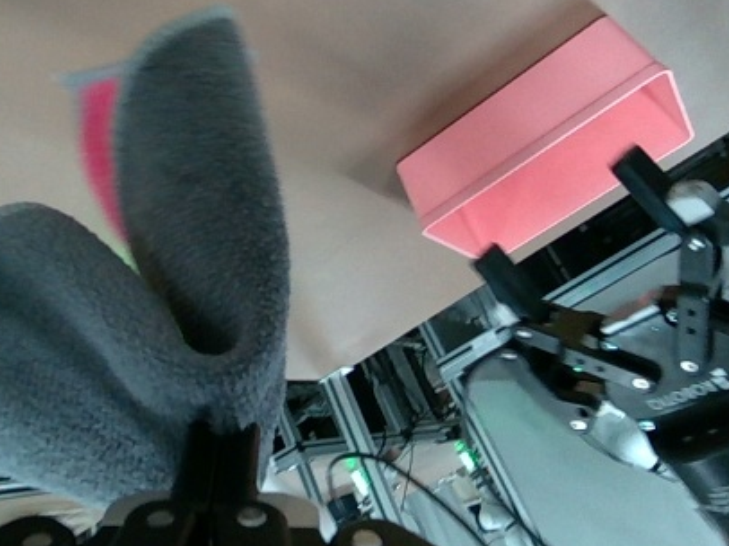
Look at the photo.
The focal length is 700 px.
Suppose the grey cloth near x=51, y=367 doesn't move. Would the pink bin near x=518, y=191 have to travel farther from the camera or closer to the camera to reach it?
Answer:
Closer.
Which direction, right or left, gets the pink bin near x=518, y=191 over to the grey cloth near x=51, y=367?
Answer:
Left.
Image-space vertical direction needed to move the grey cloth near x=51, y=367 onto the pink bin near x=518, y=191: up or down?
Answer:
Up.
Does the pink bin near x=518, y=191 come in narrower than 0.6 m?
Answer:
Yes.
